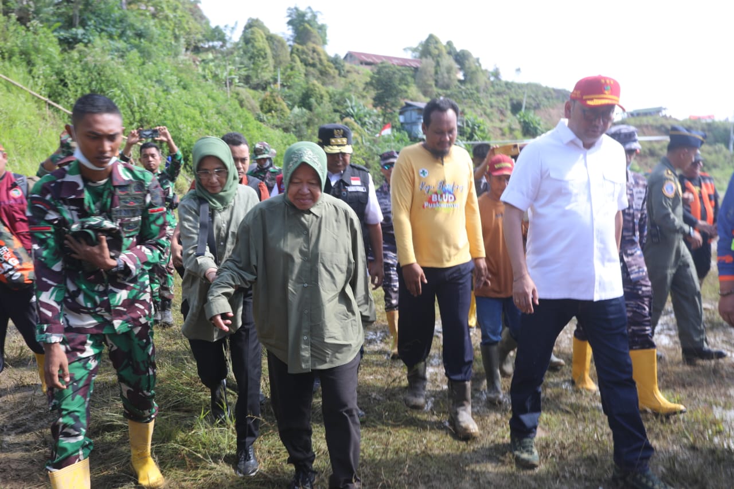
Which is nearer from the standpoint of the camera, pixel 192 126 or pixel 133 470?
pixel 133 470

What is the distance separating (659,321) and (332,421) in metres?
5.59

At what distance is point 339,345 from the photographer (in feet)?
8.82

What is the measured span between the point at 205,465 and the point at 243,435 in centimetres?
30

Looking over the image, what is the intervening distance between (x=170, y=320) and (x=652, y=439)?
16.1 feet

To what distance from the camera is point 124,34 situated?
17.0m

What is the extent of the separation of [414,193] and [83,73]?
12.8 m

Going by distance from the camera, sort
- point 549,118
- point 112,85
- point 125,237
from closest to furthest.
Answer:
point 125,237
point 112,85
point 549,118

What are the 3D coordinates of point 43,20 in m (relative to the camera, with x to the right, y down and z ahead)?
(-9.57, -6.64, 15.48)

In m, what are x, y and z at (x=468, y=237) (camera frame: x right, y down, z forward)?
(0.77, -0.05, 3.94)

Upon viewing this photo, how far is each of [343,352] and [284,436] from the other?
60cm

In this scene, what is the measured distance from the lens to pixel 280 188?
180 inches

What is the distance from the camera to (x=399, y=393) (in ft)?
14.3

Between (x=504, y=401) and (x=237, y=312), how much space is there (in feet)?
7.70

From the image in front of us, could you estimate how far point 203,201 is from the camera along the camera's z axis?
3.30 meters

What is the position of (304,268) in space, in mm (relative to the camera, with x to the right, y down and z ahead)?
(-322, 125, 2703)

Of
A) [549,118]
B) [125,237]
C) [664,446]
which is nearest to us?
[125,237]

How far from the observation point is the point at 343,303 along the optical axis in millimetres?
2803

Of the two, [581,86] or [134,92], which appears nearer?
[581,86]

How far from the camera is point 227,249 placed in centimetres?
333

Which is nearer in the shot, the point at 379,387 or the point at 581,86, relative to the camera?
the point at 581,86

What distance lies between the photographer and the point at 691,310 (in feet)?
16.2

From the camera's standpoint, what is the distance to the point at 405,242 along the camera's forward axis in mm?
3635
